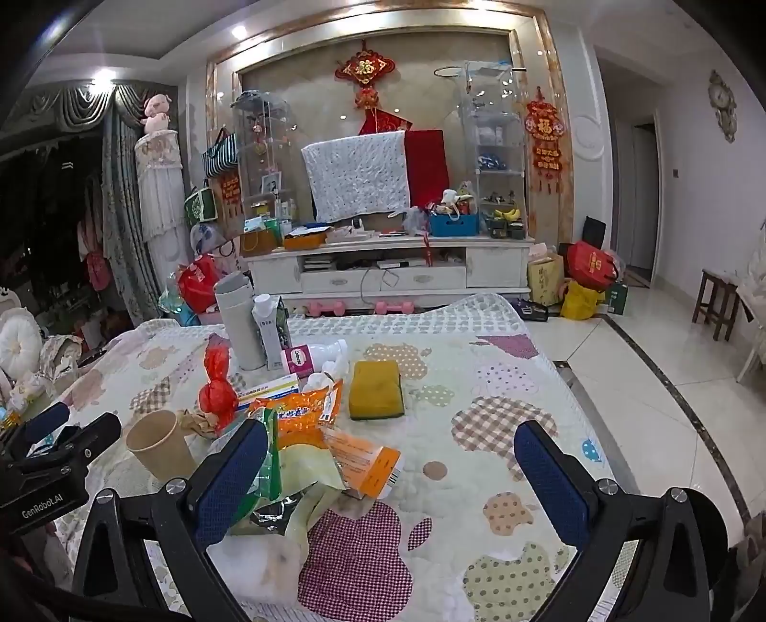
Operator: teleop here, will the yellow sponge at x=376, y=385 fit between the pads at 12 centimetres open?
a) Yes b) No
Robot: a
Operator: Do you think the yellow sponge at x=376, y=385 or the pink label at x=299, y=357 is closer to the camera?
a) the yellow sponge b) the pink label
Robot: a
